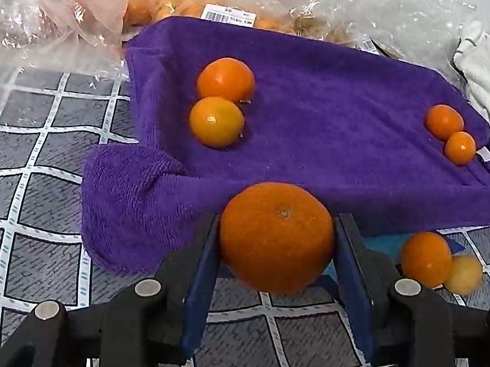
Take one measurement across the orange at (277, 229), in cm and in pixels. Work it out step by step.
True size: about 3.7 cm
Endpoints: (273, 293), (280, 182)
Size in pixels = sqrt((280 - 273)^2 + (293 - 182)^2) = 111 px
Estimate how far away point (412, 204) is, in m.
0.199
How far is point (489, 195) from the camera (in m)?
0.228
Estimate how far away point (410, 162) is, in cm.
28.3
